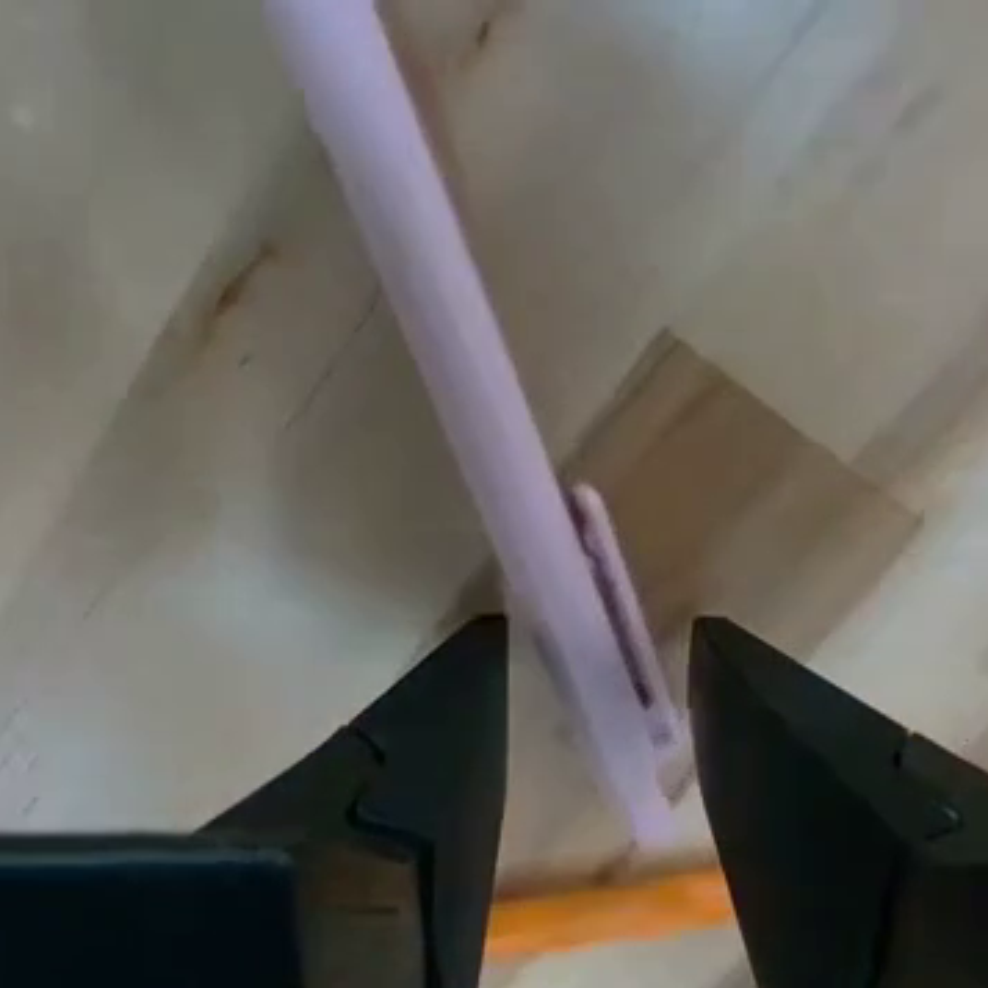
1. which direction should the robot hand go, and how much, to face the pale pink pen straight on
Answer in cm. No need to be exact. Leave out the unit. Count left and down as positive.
(1, -2)
